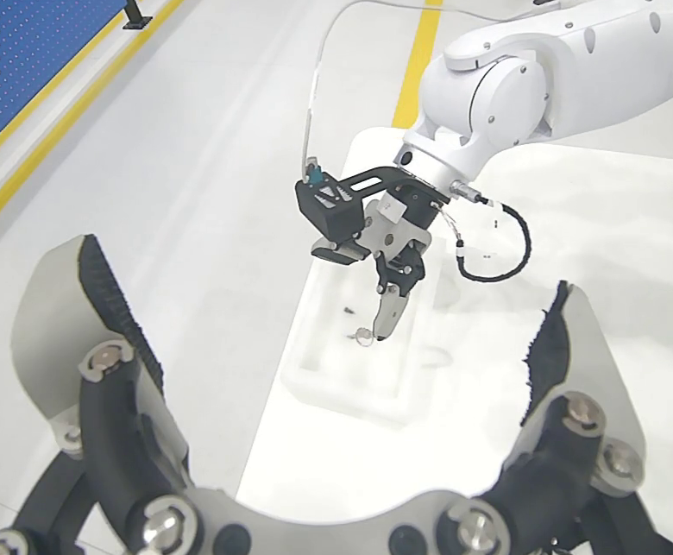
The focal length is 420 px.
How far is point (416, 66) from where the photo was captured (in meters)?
1.871

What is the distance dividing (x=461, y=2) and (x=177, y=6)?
1.723 metres

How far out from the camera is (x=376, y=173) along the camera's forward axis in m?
0.370

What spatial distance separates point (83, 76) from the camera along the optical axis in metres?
2.114

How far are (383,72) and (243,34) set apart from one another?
2.865ft

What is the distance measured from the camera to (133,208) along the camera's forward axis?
61.87 inches

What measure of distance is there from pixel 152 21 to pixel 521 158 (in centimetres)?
258.4

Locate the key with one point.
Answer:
(364,335)

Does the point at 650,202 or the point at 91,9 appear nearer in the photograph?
the point at 650,202

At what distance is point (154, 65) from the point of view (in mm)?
2097

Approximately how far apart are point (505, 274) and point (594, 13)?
1.109 feet

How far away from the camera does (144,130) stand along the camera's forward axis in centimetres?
181.7

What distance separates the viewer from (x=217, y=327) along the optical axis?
126.6 cm

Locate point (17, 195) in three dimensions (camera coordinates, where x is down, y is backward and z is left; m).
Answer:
(-0.351, -1.686, 1.376)

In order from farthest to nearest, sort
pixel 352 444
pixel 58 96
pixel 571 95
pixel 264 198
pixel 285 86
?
1. pixel 58 96
2. pixel 285 86
3. pixel 264 198
4. pixel 352 444
5. pixel 571 95

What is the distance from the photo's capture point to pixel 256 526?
0.212ft

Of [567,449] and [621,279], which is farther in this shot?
[621,279]

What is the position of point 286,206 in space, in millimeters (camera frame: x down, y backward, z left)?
(-256, -1487, 180)
